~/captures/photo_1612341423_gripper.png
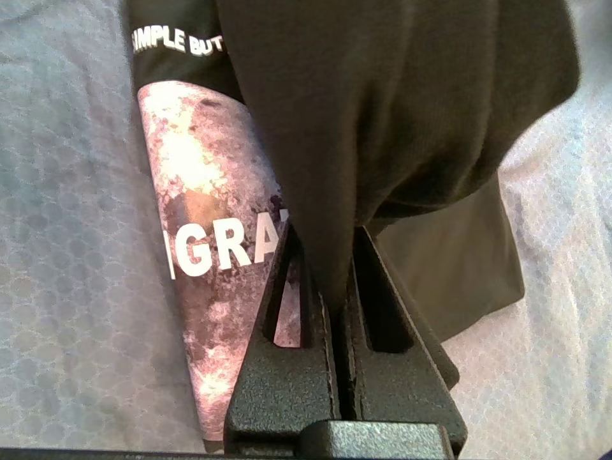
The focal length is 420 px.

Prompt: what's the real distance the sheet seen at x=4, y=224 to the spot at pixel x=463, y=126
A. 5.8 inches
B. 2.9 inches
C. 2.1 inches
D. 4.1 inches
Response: A

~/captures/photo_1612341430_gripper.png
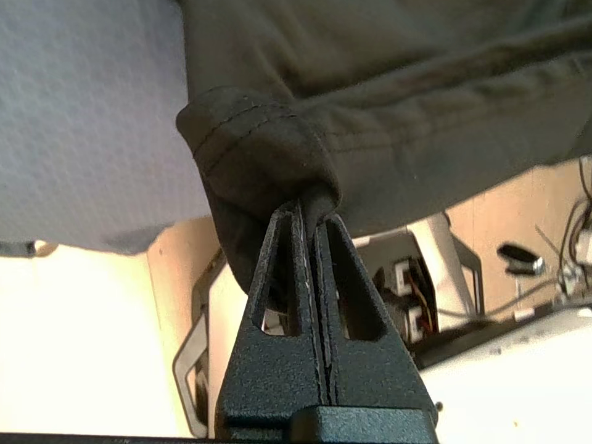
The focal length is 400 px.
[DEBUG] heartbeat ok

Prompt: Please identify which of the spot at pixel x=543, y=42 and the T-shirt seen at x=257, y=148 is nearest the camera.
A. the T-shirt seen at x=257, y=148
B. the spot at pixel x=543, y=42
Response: A

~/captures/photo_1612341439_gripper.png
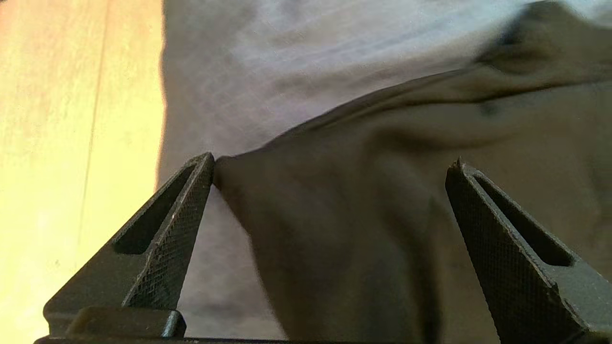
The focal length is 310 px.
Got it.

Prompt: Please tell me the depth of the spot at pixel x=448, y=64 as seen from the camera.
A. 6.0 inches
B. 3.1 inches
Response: A

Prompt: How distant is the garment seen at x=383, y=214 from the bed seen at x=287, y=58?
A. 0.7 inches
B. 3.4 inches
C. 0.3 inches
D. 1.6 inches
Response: B

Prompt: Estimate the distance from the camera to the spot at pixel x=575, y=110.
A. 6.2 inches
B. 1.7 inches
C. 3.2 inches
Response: A

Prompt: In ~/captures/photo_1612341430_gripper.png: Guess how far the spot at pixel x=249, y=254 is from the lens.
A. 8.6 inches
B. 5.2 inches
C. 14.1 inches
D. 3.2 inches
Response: B

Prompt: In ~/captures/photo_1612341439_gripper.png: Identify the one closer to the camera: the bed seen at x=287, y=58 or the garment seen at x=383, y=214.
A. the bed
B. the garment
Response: B

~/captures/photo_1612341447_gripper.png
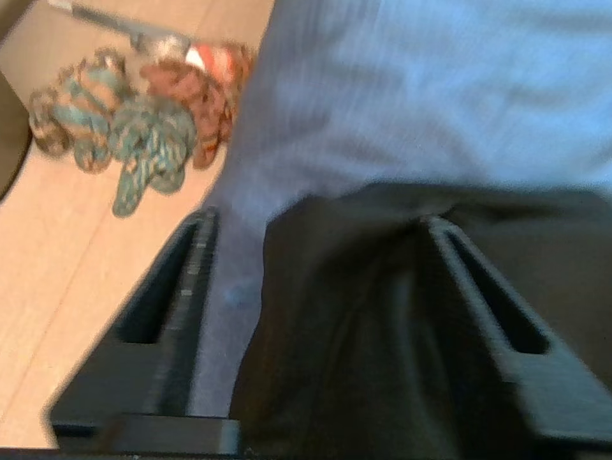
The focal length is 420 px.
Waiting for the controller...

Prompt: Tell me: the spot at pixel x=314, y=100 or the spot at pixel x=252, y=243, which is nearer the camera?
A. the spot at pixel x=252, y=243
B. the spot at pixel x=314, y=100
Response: A

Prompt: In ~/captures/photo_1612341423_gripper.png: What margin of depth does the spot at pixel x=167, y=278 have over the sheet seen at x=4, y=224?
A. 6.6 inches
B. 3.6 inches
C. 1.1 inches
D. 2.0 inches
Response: C

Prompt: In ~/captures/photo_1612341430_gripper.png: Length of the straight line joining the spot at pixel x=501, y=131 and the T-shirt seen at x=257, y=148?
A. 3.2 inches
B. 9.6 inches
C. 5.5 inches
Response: C

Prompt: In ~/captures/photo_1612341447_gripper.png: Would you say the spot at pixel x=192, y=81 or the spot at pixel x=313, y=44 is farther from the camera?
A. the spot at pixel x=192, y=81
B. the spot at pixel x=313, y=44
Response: A

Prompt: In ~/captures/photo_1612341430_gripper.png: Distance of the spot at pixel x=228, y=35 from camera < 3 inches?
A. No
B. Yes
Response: A

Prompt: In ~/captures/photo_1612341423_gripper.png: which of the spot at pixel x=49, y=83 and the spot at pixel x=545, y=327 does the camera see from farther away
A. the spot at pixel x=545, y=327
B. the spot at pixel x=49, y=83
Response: A

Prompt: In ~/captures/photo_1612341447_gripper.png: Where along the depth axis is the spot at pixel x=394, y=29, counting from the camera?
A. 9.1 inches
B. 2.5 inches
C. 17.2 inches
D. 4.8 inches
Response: A

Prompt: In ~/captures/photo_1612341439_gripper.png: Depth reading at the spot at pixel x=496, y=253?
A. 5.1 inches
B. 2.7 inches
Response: B

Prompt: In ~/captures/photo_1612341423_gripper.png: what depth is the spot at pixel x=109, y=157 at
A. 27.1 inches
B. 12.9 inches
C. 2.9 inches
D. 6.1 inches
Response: D

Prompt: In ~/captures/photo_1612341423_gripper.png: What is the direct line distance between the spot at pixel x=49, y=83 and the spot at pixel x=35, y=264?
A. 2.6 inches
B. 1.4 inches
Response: A

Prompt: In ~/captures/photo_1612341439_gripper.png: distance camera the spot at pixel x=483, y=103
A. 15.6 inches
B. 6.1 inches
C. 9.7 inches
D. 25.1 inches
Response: B

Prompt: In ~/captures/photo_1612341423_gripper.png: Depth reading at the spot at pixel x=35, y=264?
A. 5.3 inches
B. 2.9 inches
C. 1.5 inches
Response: A

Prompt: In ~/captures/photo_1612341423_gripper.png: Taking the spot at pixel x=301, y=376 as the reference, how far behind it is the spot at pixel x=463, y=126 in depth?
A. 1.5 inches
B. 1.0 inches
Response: A

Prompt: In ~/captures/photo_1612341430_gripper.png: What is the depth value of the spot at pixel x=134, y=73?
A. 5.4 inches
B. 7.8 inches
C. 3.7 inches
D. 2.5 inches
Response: B

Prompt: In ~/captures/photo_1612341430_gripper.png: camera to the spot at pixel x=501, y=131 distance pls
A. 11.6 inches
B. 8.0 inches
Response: B

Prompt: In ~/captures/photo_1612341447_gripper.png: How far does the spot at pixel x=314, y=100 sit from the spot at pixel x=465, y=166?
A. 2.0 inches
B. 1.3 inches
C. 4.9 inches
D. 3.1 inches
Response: D

